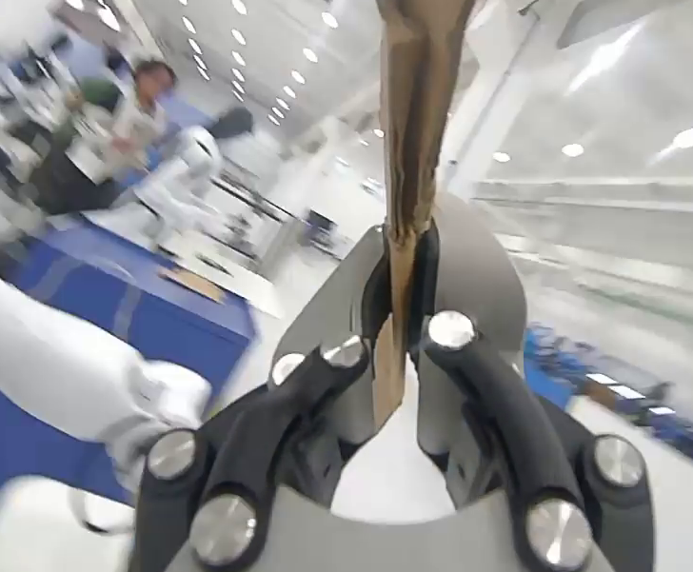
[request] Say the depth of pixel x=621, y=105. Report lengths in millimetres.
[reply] Roughly 4498 mm
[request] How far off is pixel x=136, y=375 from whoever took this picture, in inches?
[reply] Roughly 19.6 in
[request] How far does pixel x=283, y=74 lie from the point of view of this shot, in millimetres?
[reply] Roughly 7323 mm
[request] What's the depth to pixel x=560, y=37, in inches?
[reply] Roughly 176.7 in
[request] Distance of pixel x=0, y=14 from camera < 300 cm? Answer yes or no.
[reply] No
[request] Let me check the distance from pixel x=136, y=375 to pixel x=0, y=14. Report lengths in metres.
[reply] Roughly 6.022 m
